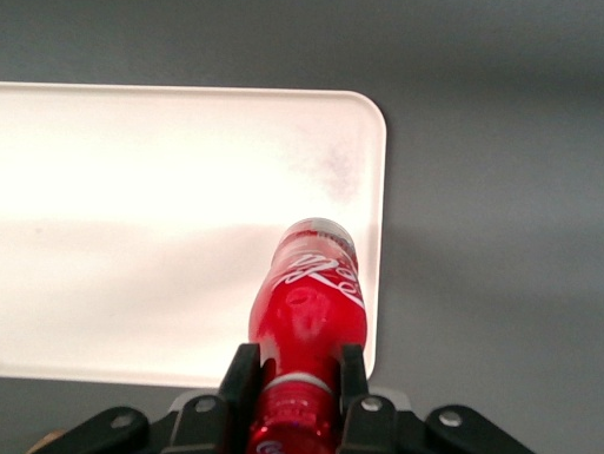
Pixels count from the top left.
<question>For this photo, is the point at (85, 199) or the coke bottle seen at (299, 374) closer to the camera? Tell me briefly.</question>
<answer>Closer: the coke bottle seen at (299, 374)</answer>
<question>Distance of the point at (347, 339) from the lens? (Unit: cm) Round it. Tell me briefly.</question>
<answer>Around 15 cm.</answer>
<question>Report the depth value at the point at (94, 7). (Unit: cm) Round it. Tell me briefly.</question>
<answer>38 cm or so.</answer>
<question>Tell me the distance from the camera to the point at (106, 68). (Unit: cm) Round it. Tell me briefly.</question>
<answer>Somewhere near 39 cm.</answer>
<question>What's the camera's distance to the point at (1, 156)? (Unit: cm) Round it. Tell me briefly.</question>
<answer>Roughly 41 cm from the viewpoint.</answer>
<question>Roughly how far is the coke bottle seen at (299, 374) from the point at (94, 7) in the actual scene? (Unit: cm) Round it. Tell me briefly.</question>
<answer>Straight line: 38 cm.</answer>
